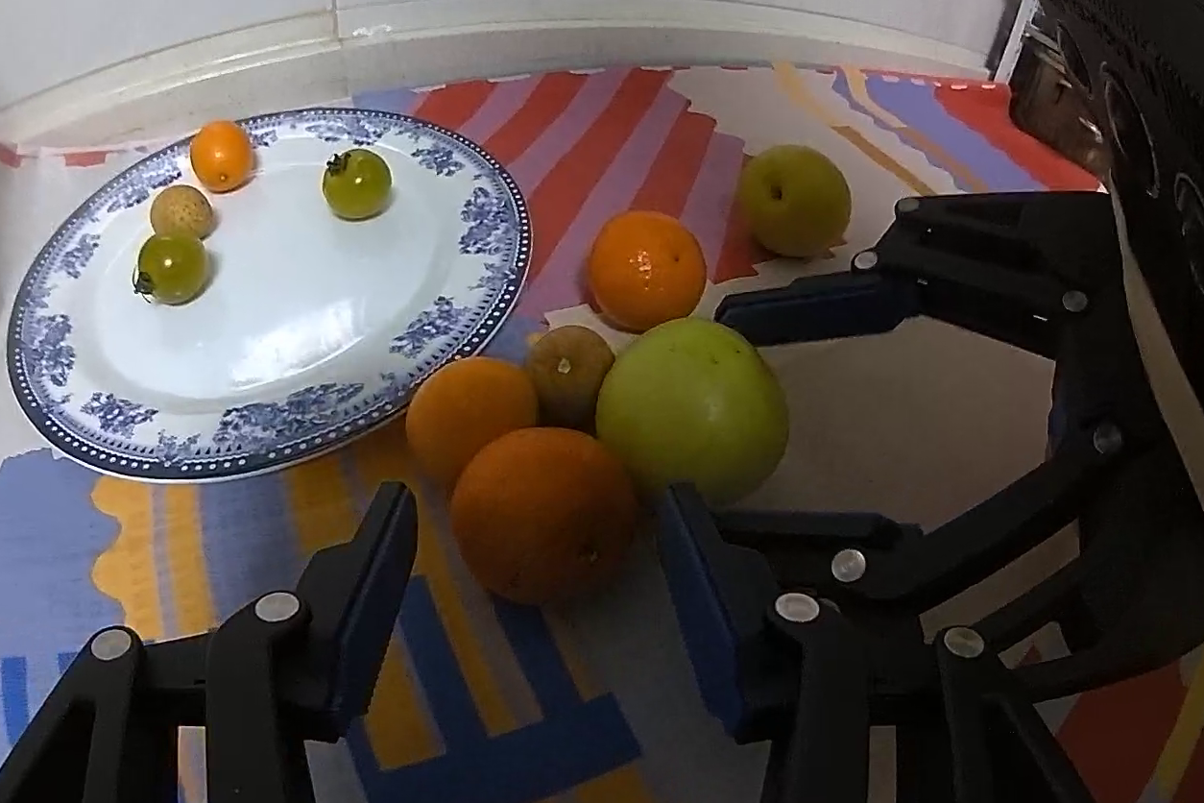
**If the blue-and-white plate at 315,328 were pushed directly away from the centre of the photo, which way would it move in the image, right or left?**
left

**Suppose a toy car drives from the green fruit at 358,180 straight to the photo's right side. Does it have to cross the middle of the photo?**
yes

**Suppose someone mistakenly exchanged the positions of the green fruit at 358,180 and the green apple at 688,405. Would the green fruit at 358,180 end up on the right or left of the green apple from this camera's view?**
right

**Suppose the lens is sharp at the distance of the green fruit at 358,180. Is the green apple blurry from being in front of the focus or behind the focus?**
in front of the focus

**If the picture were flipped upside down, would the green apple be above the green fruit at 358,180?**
yes

